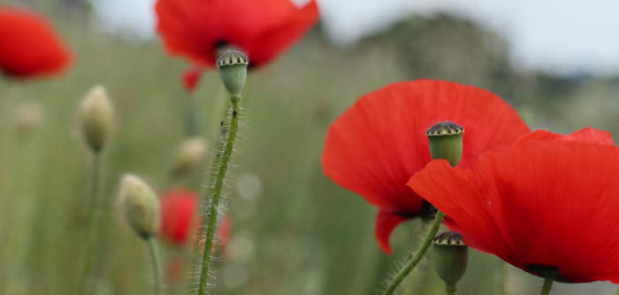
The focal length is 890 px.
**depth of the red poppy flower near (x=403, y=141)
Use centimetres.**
28.2 cm.

